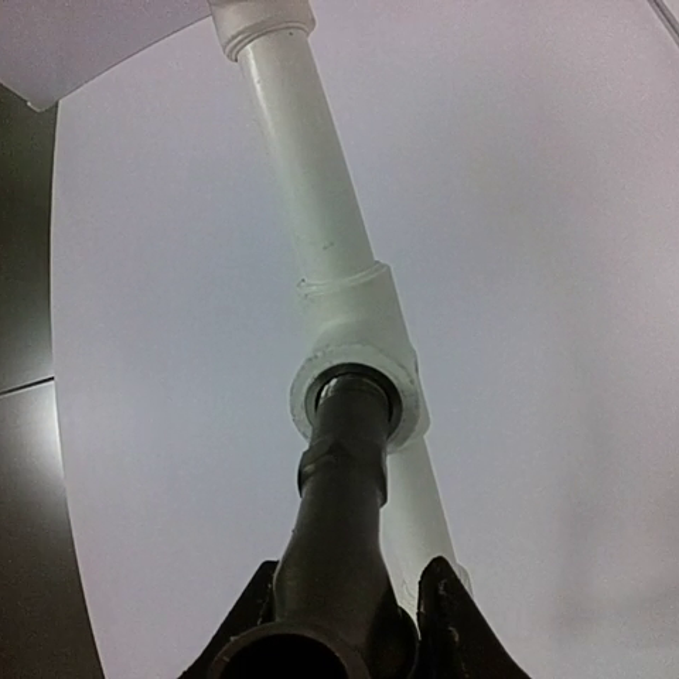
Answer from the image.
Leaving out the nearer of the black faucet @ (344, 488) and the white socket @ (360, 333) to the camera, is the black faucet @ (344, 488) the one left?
no
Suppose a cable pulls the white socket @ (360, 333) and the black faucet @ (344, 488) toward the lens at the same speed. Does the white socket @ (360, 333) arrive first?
no
